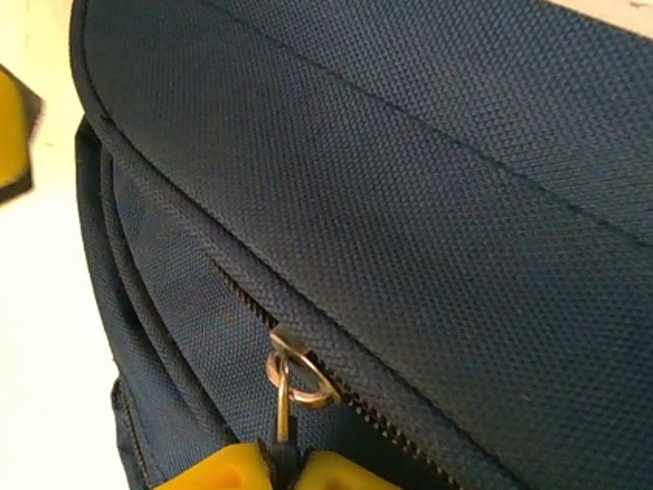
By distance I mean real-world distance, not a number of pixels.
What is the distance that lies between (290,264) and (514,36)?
47mm

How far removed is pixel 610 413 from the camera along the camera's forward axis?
75mm

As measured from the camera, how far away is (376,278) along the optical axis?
9.1 centimetres

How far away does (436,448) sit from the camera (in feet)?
0.259

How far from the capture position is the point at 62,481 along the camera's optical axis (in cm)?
24.1

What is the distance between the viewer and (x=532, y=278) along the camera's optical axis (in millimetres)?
84

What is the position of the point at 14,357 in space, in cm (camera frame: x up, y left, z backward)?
(-5.0, 13.9, -26.0)

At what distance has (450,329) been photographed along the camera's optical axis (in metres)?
0.085

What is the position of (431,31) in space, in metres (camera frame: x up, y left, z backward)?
(0.033, -0.016, -0.097)

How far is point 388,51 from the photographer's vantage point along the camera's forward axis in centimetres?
10.0

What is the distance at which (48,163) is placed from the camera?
26.7 cm

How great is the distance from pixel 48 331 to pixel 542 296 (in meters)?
0.230

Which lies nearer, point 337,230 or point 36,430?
point 337,230

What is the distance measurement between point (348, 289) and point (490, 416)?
0.088 feet

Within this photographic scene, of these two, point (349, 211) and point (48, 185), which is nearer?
point (349, 211)

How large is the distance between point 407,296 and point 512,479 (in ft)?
0.090

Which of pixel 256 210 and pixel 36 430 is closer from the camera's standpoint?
pixel 256 210

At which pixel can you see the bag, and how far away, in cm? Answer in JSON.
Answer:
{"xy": [484, 158], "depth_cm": 9.1}
